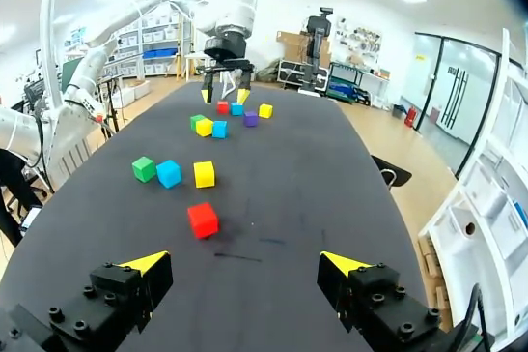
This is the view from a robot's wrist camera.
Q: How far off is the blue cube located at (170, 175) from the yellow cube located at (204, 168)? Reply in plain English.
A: The direct distance between the yellow cube located at (204, 168) and the blue cube located at (170, 175) works out to 5.6 centimetres.
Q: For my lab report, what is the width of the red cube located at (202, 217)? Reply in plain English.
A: The span of the red cube located at (202, 217) from edge to edge is 3.4 centimetres.
